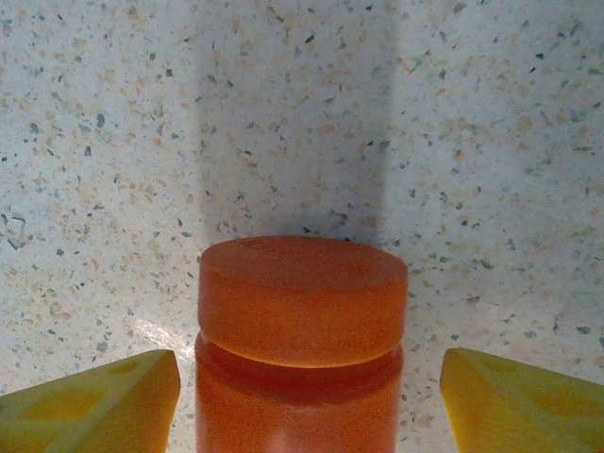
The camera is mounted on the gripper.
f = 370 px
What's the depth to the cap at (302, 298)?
roughly 6.8 centimeters
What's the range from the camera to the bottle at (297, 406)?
roughly 7.1 centimeters
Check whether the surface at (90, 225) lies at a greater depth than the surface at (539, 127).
yes
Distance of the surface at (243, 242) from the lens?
roughly 10.0 centimeters
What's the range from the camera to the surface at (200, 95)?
roughly 11.6 centimeters
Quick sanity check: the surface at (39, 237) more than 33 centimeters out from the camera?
no
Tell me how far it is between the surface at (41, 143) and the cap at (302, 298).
roughly 12.0 centimeters
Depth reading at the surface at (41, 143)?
roughly 13.0 centimeters
